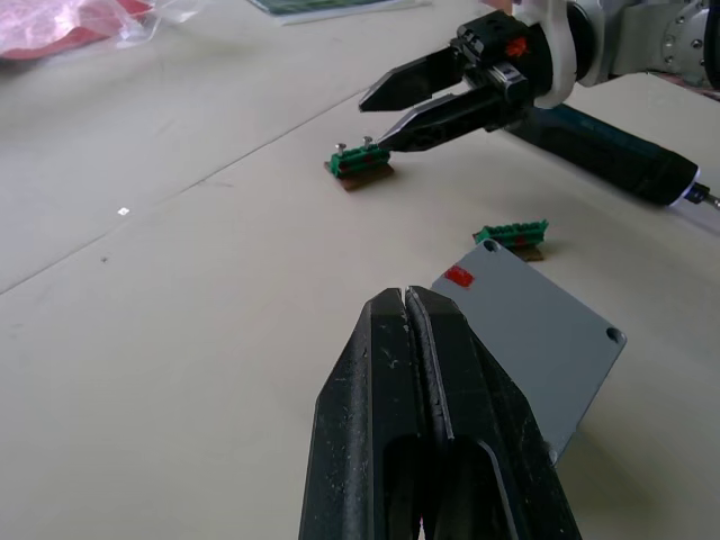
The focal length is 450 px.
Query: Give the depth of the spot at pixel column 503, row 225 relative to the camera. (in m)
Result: 0.297 m.
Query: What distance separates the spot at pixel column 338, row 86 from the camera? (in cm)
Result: 37.5 cm.
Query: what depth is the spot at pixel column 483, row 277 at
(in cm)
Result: 18.7 cm.
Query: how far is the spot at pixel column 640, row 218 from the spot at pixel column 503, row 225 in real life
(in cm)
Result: 13.0 cm.
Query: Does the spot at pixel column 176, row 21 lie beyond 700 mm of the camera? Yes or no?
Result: No.
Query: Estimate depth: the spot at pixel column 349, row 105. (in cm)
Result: 35.9 cm.
